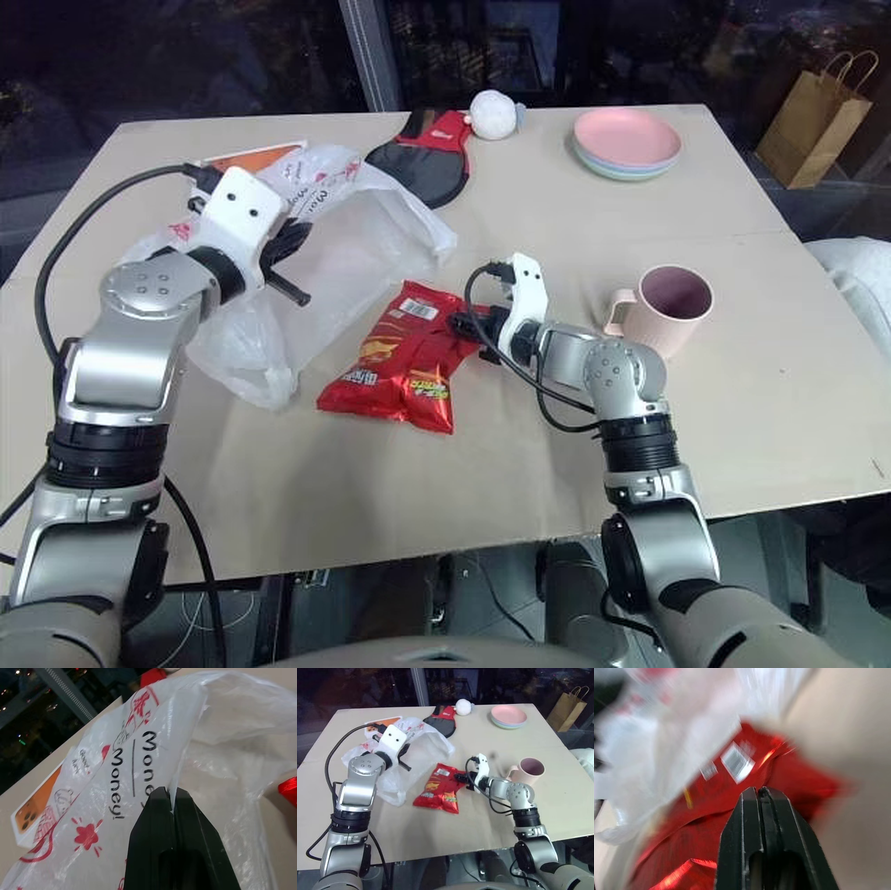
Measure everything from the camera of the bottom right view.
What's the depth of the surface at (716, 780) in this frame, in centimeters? 14.9
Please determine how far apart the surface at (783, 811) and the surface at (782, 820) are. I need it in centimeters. 0.4
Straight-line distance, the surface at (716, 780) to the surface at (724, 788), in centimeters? 1.4
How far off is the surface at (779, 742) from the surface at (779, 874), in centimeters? 8.5
